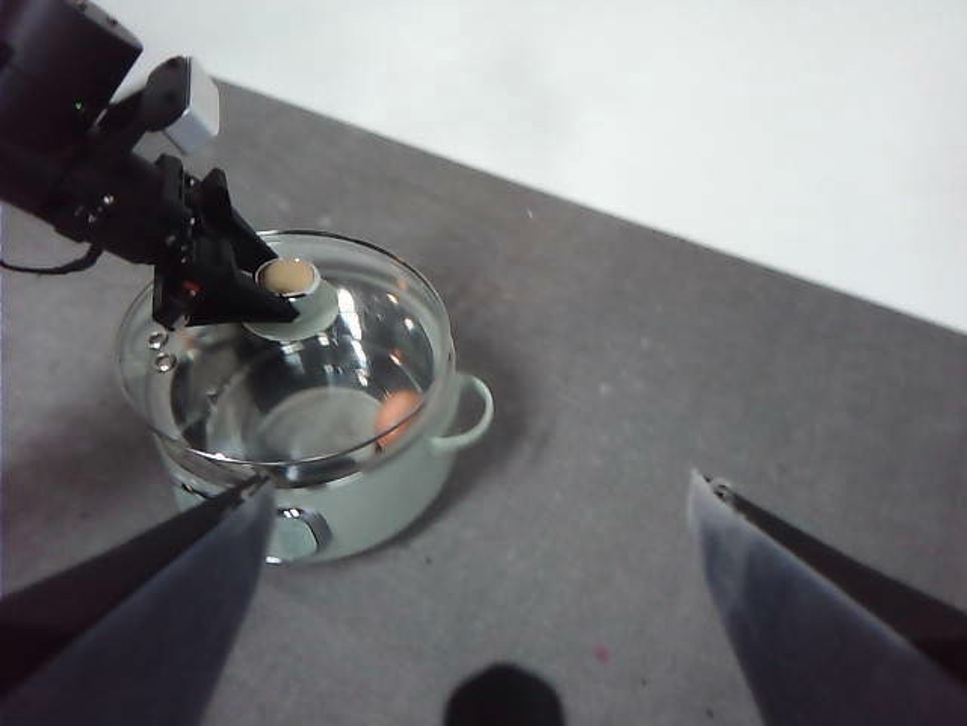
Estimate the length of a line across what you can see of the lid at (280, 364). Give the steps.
True size ≈ 23.8 cm
Opposite edges: (151, 427), (434, 291)
Apparent size = √((434 - 151)² + (427 - 291)²) = 314 px
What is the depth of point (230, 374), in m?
0.591
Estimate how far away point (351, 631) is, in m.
0.538
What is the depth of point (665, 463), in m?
0.650
